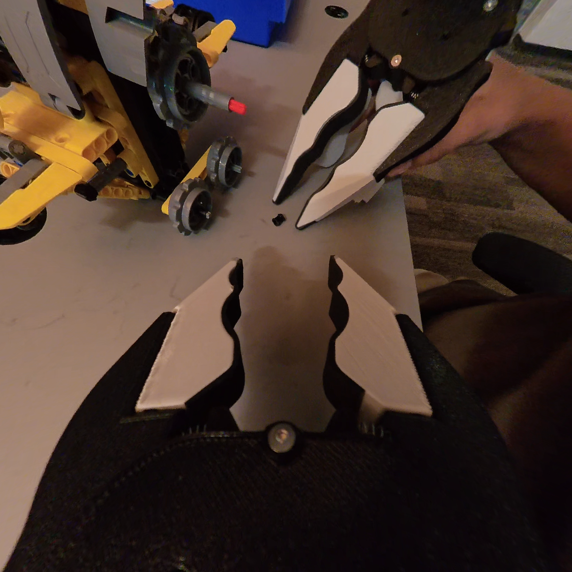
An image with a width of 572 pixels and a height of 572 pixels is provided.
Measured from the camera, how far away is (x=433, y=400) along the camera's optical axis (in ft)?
0.209

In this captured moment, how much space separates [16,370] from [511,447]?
28.8 centimetres

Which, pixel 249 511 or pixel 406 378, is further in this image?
pixel 406 378

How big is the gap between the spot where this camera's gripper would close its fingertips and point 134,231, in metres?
0.121

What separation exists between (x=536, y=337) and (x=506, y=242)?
0.767 ft

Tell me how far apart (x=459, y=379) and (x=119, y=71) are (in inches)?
6.43

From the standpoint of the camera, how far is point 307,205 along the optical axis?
18.1 cm

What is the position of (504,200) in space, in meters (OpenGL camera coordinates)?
(1.165, 0.455, -1.280)

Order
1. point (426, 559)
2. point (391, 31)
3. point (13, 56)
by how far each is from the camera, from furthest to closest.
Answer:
point (391, 31) > point (13, 56) > point (426, 559)

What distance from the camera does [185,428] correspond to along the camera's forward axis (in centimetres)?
6.0

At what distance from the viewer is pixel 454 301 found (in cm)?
25.6

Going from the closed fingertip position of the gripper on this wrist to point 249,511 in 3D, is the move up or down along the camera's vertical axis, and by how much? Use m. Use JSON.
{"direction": "down", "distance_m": 0.054}

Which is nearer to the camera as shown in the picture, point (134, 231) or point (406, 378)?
point (406, 378)

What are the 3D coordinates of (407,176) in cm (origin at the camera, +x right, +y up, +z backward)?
(64.7, 58.5, -127.9)

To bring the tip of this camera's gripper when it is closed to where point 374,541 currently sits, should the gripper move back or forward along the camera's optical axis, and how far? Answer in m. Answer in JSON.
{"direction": "back", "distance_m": 0.114}

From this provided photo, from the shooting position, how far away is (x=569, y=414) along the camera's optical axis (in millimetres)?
131

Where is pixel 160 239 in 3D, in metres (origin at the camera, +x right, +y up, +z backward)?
(-0.094, 0.035, -0.181)

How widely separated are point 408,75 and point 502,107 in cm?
9.0

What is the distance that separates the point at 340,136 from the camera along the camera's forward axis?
196 millimetres

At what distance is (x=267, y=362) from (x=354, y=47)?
0.213 metres

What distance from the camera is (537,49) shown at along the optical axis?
1.984 metres

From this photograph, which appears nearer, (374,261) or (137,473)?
(137,473)

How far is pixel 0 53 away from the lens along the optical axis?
100 mm

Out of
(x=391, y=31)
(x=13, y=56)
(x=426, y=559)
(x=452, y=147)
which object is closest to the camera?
(x=426, y=559)

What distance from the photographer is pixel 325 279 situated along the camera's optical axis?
0.603ft

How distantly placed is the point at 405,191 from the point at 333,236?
4.132 feet

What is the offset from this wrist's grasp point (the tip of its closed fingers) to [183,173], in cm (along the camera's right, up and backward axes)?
(-7.3, 6.6, -1.9)
